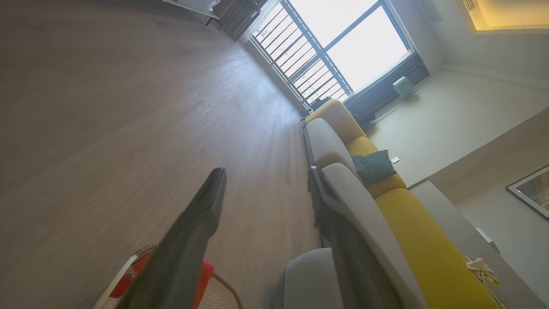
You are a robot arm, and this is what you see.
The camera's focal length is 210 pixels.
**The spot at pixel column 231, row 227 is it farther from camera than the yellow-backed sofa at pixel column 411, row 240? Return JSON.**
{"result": false}

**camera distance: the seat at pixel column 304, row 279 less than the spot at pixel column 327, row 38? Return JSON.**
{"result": true}

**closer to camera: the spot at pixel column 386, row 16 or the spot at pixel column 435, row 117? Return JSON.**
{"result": "spot at pixel column 435, row 117"}

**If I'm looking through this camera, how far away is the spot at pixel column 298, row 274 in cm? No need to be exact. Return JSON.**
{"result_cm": 70}

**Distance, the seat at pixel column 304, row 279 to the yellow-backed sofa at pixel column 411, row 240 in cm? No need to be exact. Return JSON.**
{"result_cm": 116}

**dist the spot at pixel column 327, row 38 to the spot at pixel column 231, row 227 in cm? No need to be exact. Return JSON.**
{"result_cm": 348}

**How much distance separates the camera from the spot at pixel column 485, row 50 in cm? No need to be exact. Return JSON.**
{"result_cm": 236}

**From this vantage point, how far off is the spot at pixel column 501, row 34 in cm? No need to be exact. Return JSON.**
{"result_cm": 204}

